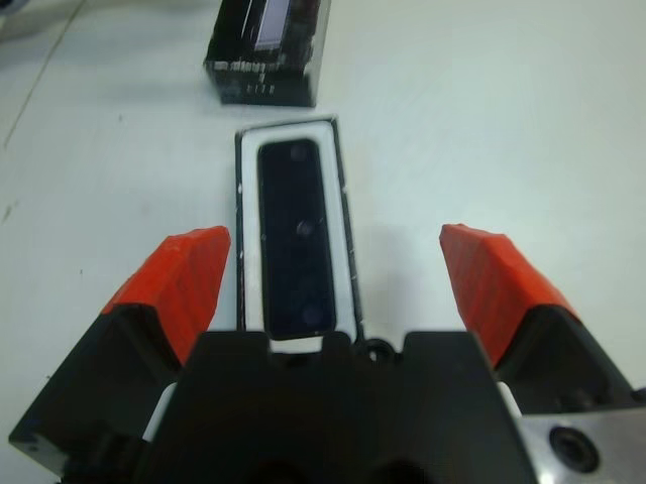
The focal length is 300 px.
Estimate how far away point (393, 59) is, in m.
0.172
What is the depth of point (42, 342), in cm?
13.6
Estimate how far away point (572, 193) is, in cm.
14.6
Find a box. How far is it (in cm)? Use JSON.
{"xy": [242, 231], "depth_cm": 12.6}
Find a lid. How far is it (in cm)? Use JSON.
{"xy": [270, 51], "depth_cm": 14.3}
